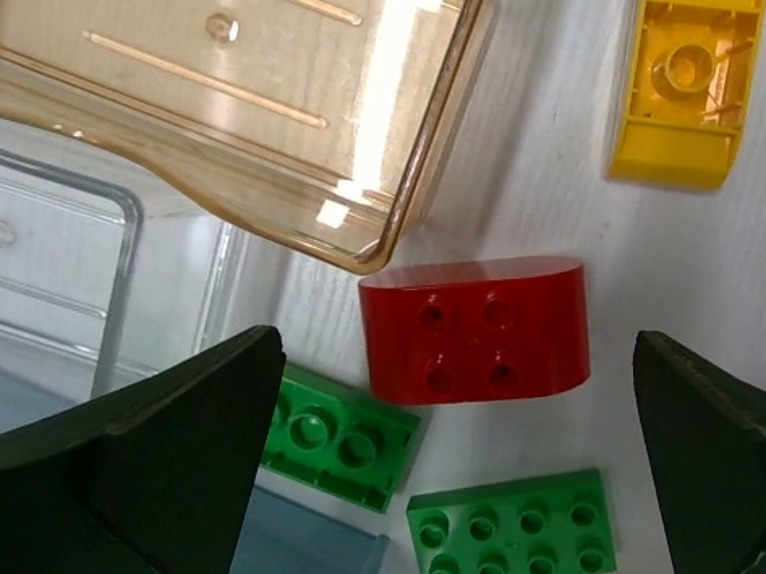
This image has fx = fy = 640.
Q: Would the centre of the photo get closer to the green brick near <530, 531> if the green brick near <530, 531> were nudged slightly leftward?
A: yes
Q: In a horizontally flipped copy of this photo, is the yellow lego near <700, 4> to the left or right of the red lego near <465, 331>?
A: left
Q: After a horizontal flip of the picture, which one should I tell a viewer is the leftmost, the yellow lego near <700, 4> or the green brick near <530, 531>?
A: the yellow lego
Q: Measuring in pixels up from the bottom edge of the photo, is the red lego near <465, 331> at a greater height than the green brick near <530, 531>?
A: yes
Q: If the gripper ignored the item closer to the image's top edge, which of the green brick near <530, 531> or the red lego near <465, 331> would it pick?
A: the green brick
